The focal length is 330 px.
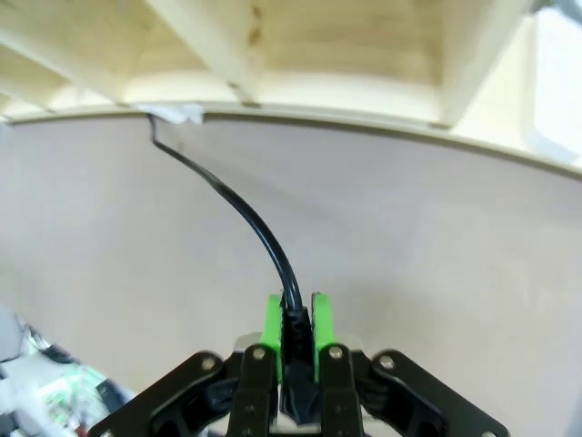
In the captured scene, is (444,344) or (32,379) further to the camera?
(32,379)

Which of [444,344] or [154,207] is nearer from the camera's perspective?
[444,344]

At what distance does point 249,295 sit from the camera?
37.6cm

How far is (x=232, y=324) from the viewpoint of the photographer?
0.377 meters

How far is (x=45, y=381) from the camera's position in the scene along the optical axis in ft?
1.866

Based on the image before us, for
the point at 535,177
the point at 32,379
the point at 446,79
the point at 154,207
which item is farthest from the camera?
the point at 32,379

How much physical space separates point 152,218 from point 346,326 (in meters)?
0.282

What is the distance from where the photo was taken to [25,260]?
0.488m

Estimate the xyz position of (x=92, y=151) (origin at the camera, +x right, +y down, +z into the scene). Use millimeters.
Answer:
(-321, -120, 456)

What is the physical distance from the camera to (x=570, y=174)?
0.295 meters

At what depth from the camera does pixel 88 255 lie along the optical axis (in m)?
0.441

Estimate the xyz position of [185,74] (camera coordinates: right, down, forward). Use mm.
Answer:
(-123, -175, 340)

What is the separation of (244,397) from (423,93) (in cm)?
29.6

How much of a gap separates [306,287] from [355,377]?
0.864 ft

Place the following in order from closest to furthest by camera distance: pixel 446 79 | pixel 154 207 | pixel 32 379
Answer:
pixel 446 79, pixel 154 207, pixel 32 379

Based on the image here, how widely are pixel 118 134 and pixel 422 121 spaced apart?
1.382 feet

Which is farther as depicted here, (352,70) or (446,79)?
(352,70)

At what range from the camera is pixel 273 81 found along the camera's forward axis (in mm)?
314

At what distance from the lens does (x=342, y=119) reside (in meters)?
0.323

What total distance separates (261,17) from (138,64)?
18.7 cm

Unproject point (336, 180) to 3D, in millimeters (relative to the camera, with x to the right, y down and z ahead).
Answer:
(50, -50, 363)

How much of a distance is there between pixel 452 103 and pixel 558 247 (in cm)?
22.9

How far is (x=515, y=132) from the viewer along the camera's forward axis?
0.271 meters
